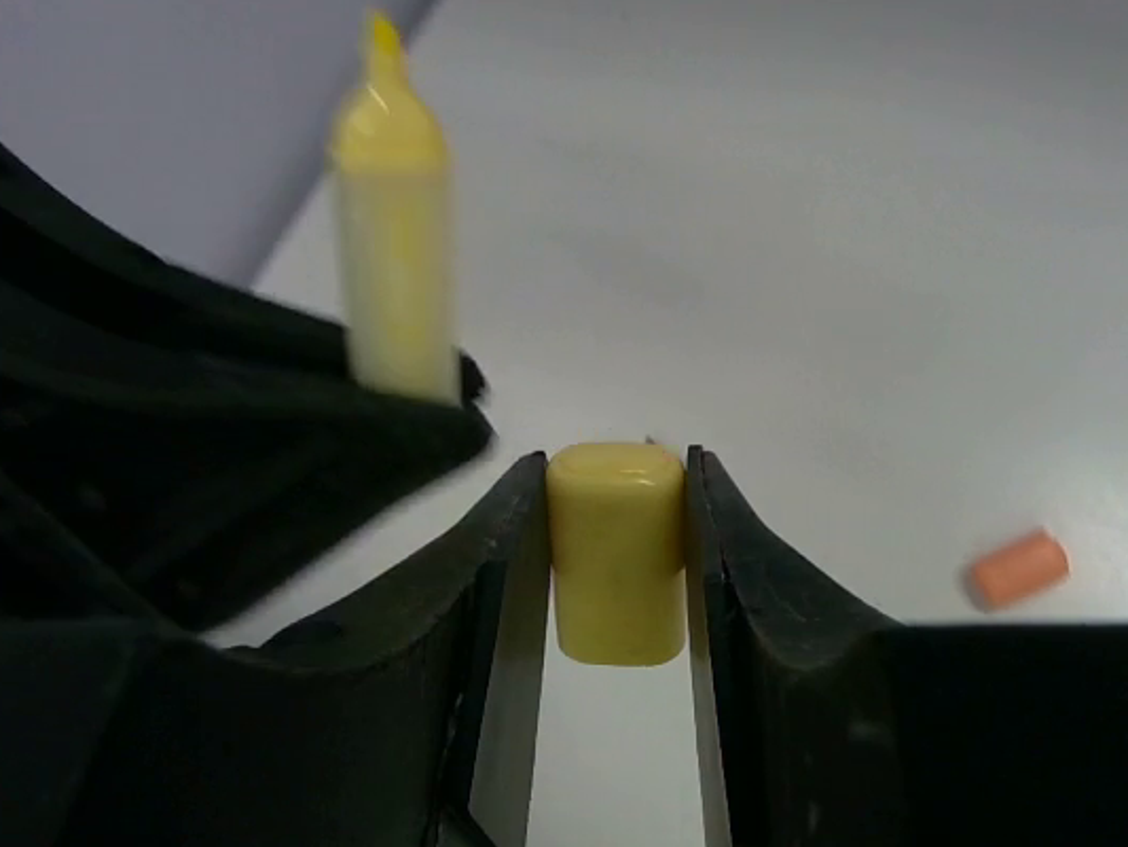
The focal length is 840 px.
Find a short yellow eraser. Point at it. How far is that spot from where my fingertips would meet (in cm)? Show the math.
Where the fingertips would meet: at (620, 474), depth ≈ 14.9 cm
Short yellow eraser: at (614, 496), depth ≈ 13.5 cm
Forward = object depth − fingertip depth = 13.5 − 14.9 = -1.4 cm
Right of the fingertips ≈ 0.0 cm
Down from the fingertips ≈ 0.2 cm
Straight-line distance = √(forward² + right² + down²) = √((-1.4)² + 0.0² + 0.2²) = 1.4 cm
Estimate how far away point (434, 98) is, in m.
0.653
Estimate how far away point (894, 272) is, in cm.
47.9
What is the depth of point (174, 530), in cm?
17.7
